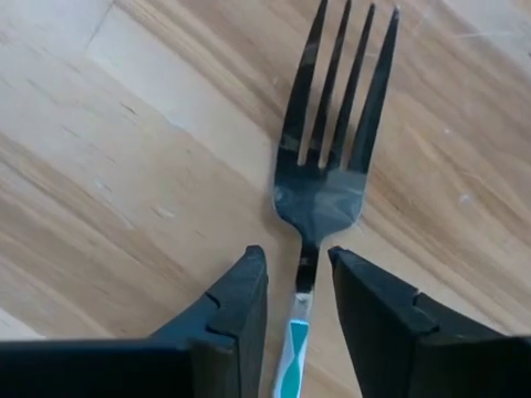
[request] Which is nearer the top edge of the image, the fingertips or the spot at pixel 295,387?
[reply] The fingertips.
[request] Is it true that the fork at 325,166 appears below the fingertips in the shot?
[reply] No.
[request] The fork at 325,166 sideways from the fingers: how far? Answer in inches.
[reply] Right by 0.2 inches.
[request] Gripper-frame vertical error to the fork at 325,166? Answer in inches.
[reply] Up by 1.1 inches.
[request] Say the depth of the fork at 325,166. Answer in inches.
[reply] Around 4.1 inches.
